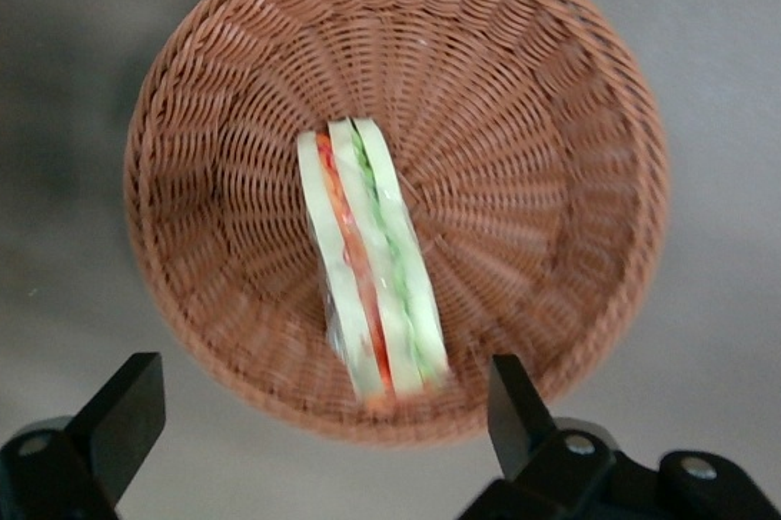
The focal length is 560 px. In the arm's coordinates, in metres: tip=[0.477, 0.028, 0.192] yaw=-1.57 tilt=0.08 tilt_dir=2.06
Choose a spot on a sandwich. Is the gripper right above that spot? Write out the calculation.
Sandwich: at (382, 309)
Where the gripper would land: (362, 240)
Error right in the image ~ 0.011 m
Error up in the image ~ -0.028 m
Image right, in the arm's axes = (cos(yaw), sin(yaw)) = (cos(-1.57), sin(-1.57)) = (0.001, -1.000)
Image up, in the arm's axes = (-sin(yaw), cos(yaw)) = (1.000, 0.001)
Move = error right * image right + error up * image up = 0.011 * (0.001, -1.000) + (-0.028) * (1.000, 0.001) = (-0.028, -0.011) m
Goal = tip + move = (0.477, 0.028) + (-0.028, -0.011) = (0.449, 0.017) m
Length of the move = sqrt((-0.028)**2 + (-0.011)**2) = 0.030 m
Lined up (within 0.02 m)? 0.030 >= 0.02, so no
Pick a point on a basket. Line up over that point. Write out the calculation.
Basket: at (508, 99)
Where the gripper would land: (362, 240)
Error right in the image ~ 0.082 m
Error up in the image ~ 0.066 m
Image right, in the arm's axes = (cos(yaw), sin(yaw)) = (cos(-1.57), sin(-1.57)) = (0.001, -1.000)
Image up, in the arm's axes = (-sin(yaw), cos(yaw)) = (1.000, 0.001)
Move = error right * image right + error up * image up = 0.082 * (0.001, -1.000) + 0.066 * (1.000, 0.001) = (0.066, -0.082) m
Goal = tip + move = (0.477, 0.028) + (0.066, -0.082) = (0.543, -0.054) m
Length of the move = sqrt(0.066**2 + (-0.082)**2) = 0.105 m
Lined up already (within 0.02 m)? 0.105 >= 0.02, so no
